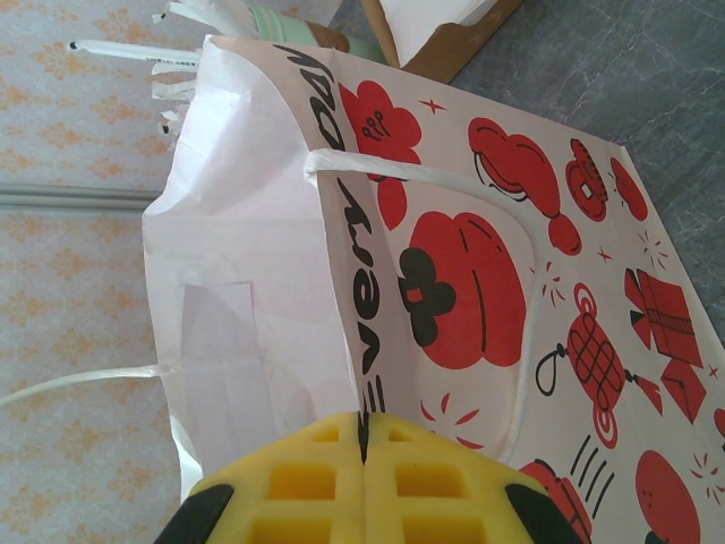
depth of pixel column 630, row 68 (millimeters) ... 275
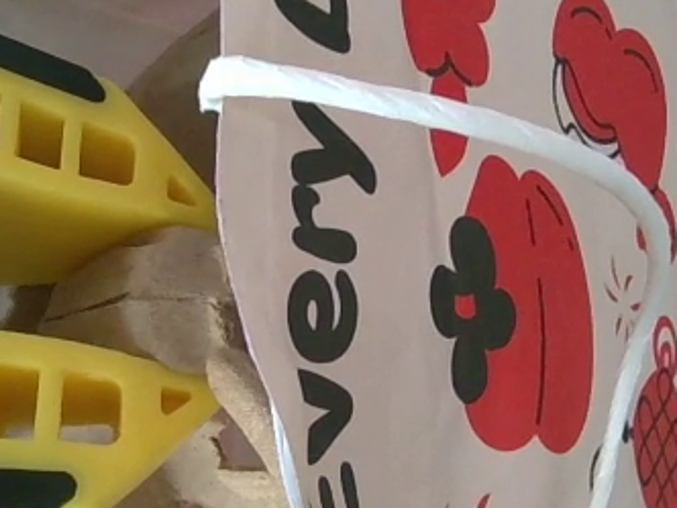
depth of pixel column 508, row 288 (millimeters) ... 140
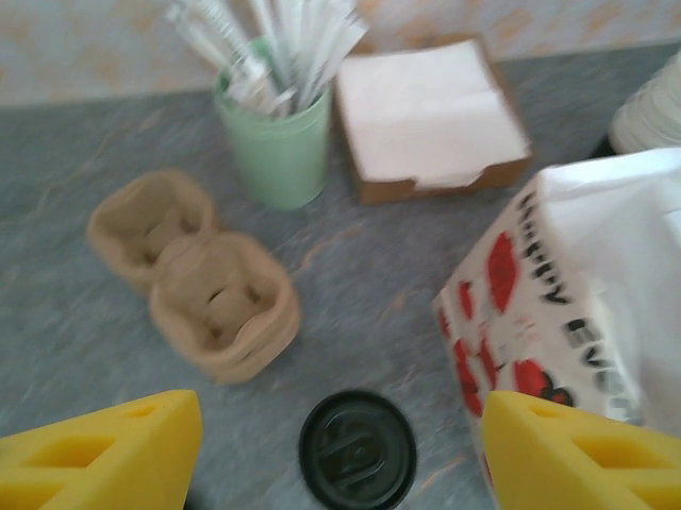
depth of the takeout coffee at pixel column 356, row 452 (millimeters) ... 298
